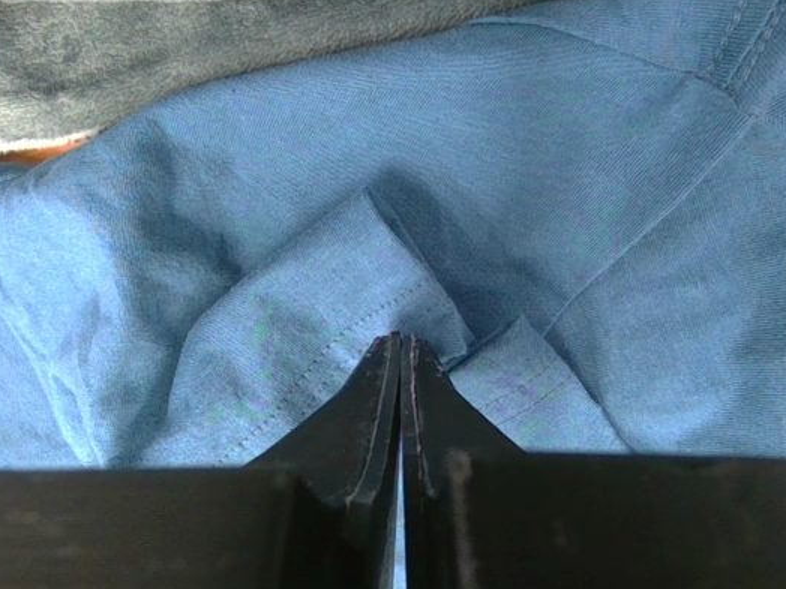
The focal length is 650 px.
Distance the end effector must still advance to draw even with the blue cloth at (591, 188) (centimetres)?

Approx. 2.5 centimeters.

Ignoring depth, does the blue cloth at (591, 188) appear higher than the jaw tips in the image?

Yes.

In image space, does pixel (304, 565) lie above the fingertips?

No.

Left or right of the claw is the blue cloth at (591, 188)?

Confirmed: right.

